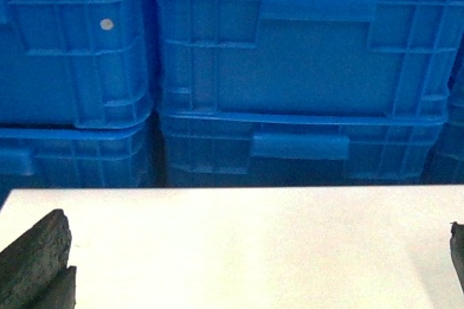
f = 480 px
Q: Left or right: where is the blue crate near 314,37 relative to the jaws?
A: right
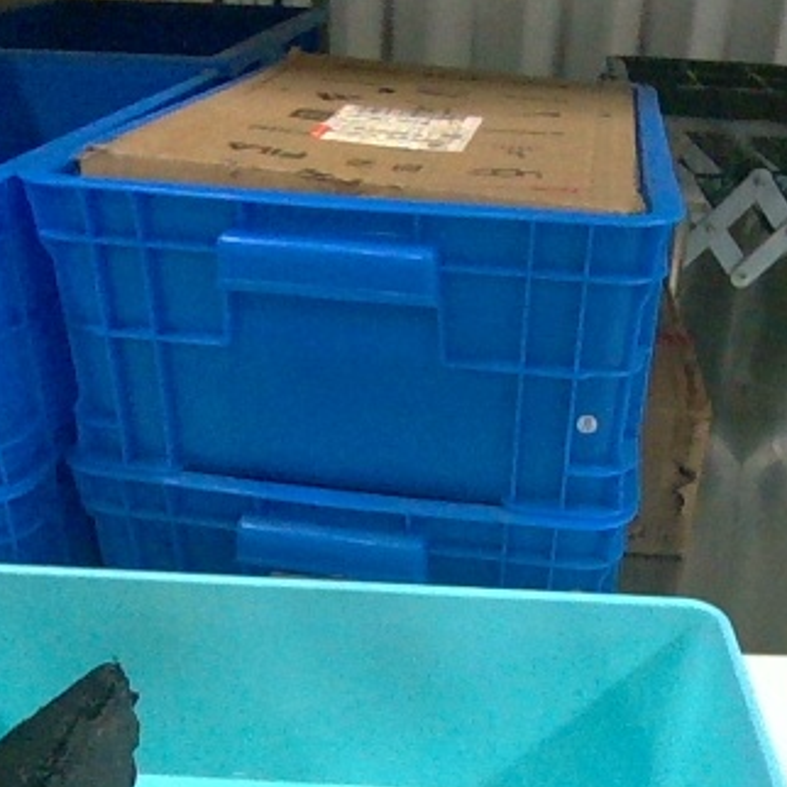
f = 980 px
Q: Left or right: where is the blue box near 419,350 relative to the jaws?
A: left
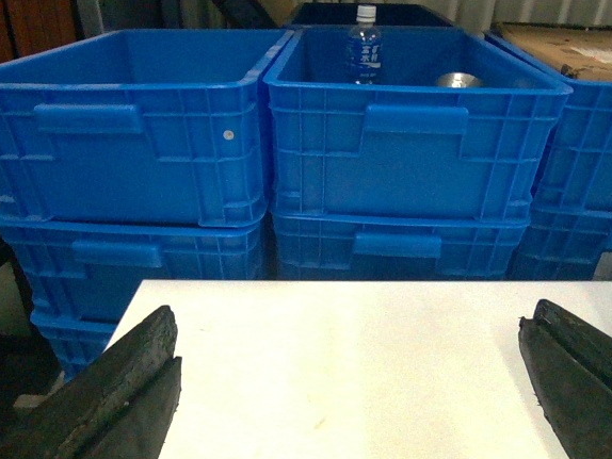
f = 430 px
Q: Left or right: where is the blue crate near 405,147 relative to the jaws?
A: right
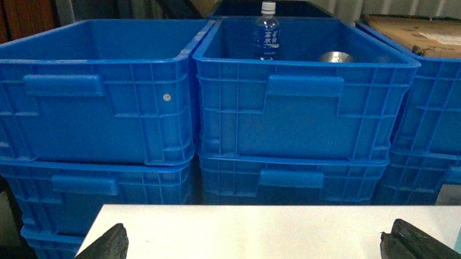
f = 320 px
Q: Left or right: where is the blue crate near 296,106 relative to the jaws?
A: right
